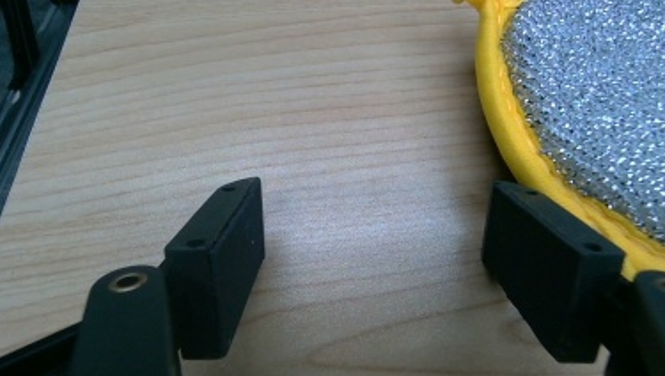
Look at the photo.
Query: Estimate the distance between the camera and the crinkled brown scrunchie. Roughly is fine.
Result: The camera can't see the crinkled brown scrunchie from here.
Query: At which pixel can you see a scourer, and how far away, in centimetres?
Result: 618,86, 11 cm
